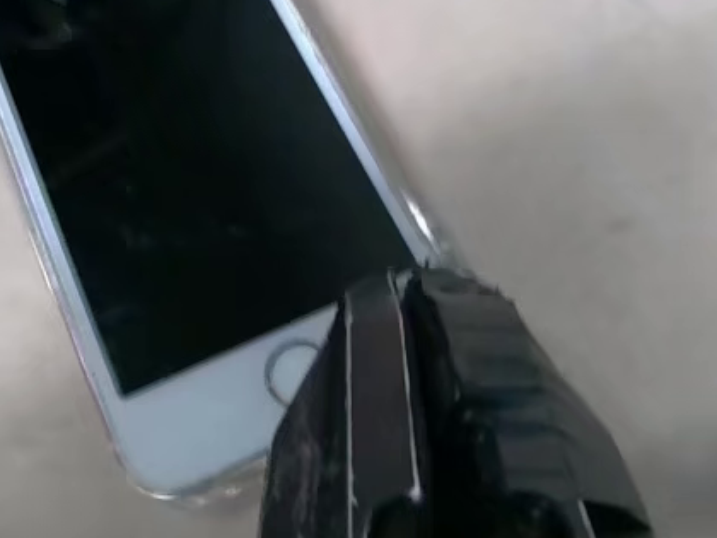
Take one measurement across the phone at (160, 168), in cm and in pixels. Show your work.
Real span ≈ 5.7 cm
Edge pixels: (31, 226), (346, 86)
Apparent span = sqrt((346 - 31)^2 + (226 - 86)^2) = 345 px
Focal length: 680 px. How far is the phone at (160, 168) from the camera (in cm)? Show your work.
Distance = focal length * real span / apparent span = 680 * 5.7 / 345 = 11.2 cm
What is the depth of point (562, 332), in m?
0.10
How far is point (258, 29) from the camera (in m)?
0.12
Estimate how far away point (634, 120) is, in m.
0.11
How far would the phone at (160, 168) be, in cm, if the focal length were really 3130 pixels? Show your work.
Distance = focal length * real span / apparent span = 3130 * 5.7 / 345 = 51.7 cm
